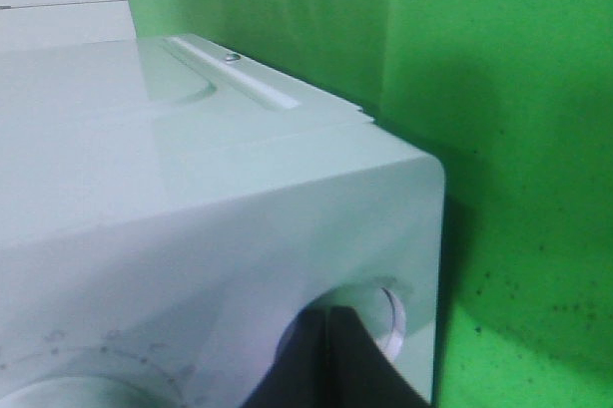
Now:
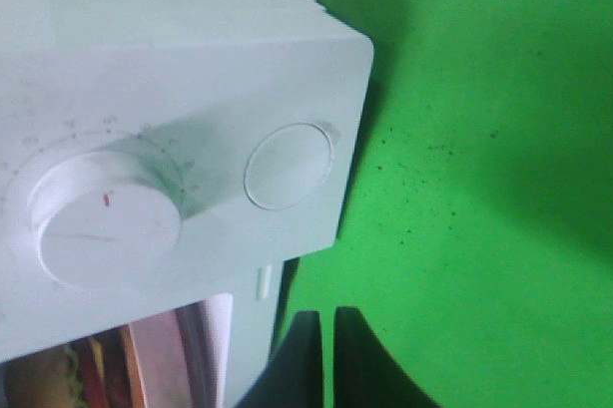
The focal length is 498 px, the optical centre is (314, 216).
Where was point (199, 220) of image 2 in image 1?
out of view
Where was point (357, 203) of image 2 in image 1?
[455, 370]
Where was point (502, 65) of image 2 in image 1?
out of view
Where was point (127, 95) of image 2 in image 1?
[74, 299]
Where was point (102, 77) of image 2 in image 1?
[32, 282]
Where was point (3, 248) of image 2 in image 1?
out of view
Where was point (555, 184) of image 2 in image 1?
out of view
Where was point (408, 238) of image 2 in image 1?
out of view
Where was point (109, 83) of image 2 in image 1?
[44, 288]
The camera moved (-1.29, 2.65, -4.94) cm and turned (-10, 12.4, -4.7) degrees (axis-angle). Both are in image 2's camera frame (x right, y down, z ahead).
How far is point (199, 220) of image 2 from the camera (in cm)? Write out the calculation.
Same point in image 1: out of view, so can't triangulate
Depth by eye: about 16.3 cm
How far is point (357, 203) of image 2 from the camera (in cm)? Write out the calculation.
Same point in image 1: (455, 370)
Lens distortion: small
Without the rotation = (455, 370) rotated by (10, -12.4, 4.7) degrees = (332, 281)
Parallax in y = 281 - 203 = 78 px
Pixels from centre = 281 - 216 = 65 px
Depth = (focal length * move down - pixels from centre * move ahead) / parallax = (498 * 2.65 - 65 * (-4.94)) / 78 = (1319.7 - (-321.1)) / 78 = 1640.8 / 78 = 21.0 cm
